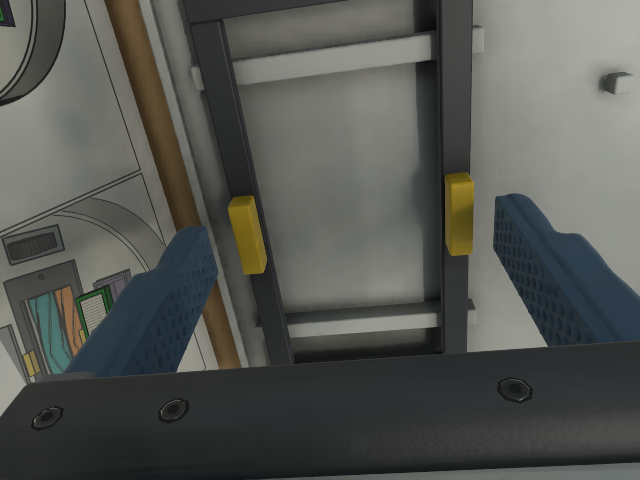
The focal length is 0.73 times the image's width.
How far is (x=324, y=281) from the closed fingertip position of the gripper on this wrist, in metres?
0.05

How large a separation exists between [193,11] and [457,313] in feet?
0.48

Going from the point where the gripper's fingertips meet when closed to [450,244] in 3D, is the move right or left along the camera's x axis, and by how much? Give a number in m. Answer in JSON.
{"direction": "right", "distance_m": 0.036}

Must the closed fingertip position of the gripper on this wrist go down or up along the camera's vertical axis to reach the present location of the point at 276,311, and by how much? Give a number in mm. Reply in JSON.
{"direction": "down", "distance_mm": 31}

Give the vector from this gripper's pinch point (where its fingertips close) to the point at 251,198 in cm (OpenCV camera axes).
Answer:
(-3.4, -1.4, 0.6)

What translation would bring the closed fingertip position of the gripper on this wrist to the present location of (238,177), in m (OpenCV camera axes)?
(-0.039, -0.021, 0.006)

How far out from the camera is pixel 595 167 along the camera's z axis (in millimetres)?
177

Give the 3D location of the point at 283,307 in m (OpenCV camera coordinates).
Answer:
(-0.016, 0.029, 0.202)

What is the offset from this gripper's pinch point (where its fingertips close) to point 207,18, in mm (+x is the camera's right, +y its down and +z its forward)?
(-44, -66, -19)

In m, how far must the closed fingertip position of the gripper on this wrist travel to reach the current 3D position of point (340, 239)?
0.03

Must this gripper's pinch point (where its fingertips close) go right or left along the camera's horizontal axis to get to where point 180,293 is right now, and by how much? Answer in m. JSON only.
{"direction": "left", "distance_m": 0.050}

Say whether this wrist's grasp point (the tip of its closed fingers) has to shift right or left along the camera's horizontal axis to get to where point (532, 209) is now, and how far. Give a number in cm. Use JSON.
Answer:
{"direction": "right", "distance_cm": 5.3}

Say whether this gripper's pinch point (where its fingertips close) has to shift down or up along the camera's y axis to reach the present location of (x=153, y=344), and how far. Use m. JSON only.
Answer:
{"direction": "down", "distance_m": 0.027}

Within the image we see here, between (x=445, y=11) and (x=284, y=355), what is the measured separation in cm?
14.6

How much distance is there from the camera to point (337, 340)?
222 mm

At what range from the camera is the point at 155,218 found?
7.43 inches

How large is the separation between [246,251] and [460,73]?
0.09 metres

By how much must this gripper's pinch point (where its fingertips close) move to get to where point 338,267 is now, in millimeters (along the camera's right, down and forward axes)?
(-2, 13, 39)

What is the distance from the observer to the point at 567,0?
5.95 inches

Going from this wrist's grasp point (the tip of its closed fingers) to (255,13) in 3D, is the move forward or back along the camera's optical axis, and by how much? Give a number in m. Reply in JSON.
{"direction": "back", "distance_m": 0.020}
